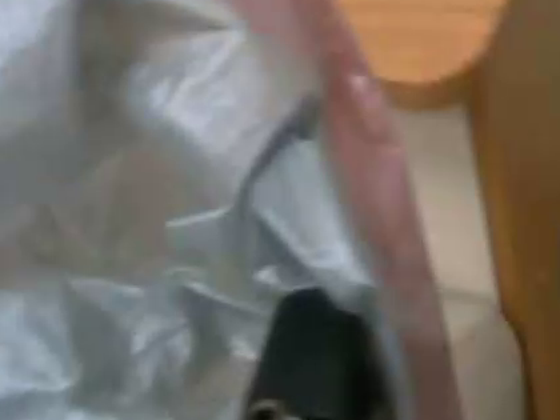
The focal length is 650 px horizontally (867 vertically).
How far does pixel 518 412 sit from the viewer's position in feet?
1.350

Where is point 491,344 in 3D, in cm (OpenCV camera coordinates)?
(12.4, 5.9, 36.4)

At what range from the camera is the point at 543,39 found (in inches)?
13.22

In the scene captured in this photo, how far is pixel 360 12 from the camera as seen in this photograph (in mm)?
314

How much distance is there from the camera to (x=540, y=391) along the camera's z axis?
1.388 ft

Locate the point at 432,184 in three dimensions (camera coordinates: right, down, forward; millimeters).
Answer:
(81, -10, 336)

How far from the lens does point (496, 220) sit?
0.330m

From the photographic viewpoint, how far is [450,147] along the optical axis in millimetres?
312

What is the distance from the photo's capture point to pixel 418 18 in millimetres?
295

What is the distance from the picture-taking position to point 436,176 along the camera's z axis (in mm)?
330

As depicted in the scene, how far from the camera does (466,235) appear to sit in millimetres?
348
